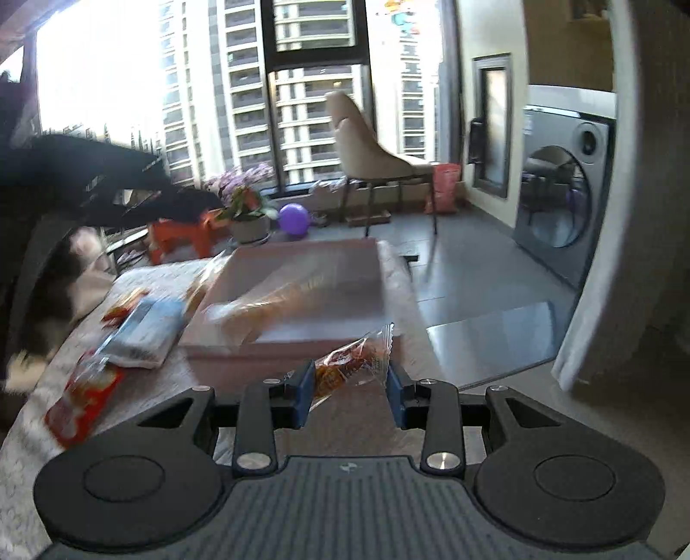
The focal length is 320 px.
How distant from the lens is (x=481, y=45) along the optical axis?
4.970 feet

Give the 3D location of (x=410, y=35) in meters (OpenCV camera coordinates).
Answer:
(0.446, -1.856, 1.749)

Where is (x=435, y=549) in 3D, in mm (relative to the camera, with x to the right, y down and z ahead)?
(13, 38, 35)

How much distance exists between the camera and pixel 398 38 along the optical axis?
69.31 inches

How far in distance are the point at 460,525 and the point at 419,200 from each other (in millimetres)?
2354

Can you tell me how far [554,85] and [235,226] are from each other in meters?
2.016

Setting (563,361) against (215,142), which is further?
(215,142)

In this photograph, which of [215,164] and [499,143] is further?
[215,164]

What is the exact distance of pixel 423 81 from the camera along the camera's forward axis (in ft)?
6.574

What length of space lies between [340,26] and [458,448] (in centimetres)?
245.6

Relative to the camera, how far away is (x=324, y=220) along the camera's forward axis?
6.863ft

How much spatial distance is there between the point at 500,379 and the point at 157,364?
0.936 meters

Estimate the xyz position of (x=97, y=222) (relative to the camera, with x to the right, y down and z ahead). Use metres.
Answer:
(-0.156, -0.043, 0.152)

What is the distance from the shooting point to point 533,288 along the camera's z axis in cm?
132.4

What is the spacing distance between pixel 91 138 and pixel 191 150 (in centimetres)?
249.6

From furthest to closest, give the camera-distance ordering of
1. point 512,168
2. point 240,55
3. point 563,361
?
point 240,55
point 512,168
point 563,361

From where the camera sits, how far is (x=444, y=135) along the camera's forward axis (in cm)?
219.4

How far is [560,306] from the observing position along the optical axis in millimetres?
1195

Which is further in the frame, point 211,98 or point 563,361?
point 211,98

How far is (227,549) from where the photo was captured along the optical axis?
1.30 inches

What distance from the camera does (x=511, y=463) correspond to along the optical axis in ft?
0.167

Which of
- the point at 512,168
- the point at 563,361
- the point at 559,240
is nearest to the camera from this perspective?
the point at 563,361

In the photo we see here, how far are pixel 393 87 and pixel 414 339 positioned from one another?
2284mm
